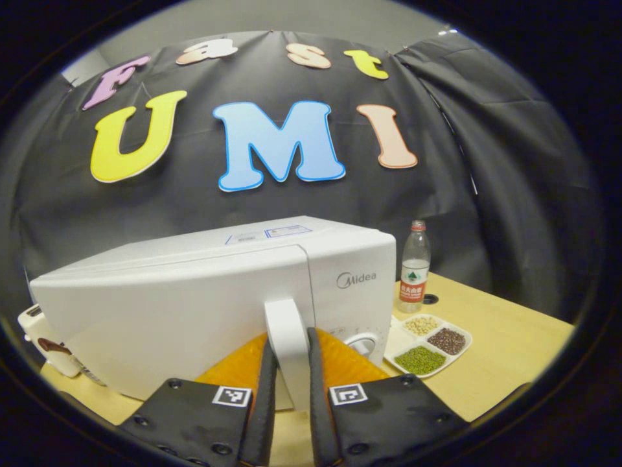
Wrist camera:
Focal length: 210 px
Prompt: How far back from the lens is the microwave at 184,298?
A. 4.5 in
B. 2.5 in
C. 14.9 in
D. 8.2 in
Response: A

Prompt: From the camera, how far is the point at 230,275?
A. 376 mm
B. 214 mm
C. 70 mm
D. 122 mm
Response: D

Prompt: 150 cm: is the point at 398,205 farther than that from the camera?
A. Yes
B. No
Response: B

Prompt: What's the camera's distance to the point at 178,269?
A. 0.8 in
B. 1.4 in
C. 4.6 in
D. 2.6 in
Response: C

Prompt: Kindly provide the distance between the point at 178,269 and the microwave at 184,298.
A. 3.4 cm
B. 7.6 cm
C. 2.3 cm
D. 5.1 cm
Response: C

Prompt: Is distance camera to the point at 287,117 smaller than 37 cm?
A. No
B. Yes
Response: A

